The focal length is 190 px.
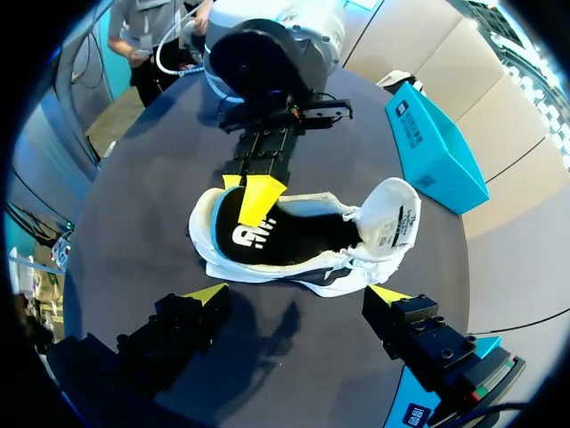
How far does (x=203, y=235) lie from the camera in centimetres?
13.2

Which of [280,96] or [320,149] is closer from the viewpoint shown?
[280,96]

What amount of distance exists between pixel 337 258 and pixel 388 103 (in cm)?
64.1

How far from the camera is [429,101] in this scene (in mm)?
449

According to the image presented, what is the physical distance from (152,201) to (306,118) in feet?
0.794

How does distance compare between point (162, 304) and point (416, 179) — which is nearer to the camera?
point (162, 304)

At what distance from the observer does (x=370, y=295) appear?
0.315 ft

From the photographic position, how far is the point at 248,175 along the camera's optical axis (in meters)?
0.128

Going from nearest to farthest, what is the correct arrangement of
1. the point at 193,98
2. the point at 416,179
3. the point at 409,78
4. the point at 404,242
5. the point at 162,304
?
the point at 162,304
the point at 404,242
the point at 193,98
the point at 416,179
the point at 409,78

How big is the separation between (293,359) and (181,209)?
259mm

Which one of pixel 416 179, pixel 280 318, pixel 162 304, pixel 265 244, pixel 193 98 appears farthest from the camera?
pixel 416 179

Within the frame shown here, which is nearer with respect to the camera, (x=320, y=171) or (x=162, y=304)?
(x=162, y=304)

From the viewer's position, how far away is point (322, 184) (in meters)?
0.316

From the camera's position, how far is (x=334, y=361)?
21.2cm

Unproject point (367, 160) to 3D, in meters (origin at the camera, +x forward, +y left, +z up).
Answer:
(0.379, -0.153, 0.128)

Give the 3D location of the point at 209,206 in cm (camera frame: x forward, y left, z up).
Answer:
(13.3, 6.8, 1.0)

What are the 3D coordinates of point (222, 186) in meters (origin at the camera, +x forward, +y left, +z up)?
(0.259, 0.112, 0.048)

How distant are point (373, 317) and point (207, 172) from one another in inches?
11.05

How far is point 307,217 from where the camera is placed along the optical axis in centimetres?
18.8

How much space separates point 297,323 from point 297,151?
0.283m

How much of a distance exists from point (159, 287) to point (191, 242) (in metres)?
0.079

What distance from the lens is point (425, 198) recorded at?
0.411 meters

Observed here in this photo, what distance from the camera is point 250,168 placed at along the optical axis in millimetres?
130
